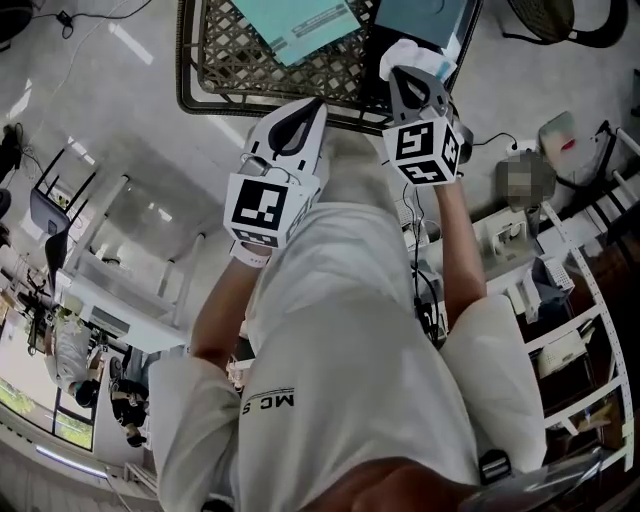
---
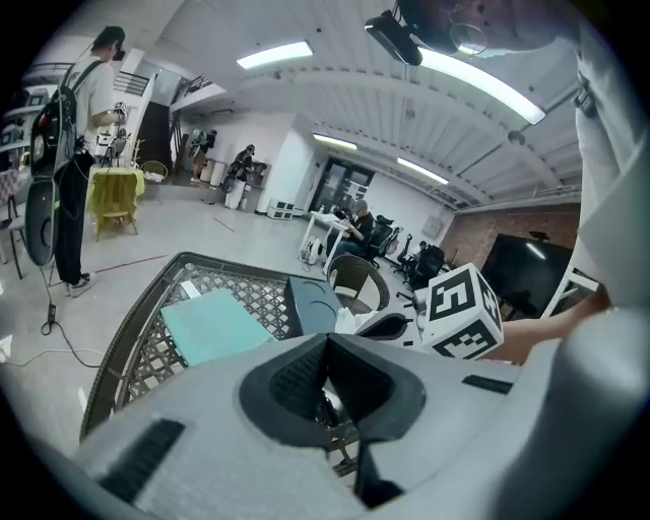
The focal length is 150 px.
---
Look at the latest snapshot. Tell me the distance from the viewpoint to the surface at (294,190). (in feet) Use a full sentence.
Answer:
From the lens, the surface at (294,190) is about 14.1 ft away.
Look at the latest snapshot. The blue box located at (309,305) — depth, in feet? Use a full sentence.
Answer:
The camera sees the blue box located at (309,305) at a depth of 1.3 ft.
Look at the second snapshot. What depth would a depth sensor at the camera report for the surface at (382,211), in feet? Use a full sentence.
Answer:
The distance from the camera to the surface at (382,211) comes out to 14.7 ft.
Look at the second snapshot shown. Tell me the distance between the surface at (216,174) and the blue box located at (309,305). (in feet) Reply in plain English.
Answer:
Straight-line distance, the surface at (216,174) to the blue box located at (309,305): 16.5 ft.
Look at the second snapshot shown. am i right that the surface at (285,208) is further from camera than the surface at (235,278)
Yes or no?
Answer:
Yes
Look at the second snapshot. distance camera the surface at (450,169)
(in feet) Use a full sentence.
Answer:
Relative to the camera, the surface at (450,169) sits at a depth of 8.4 ft.
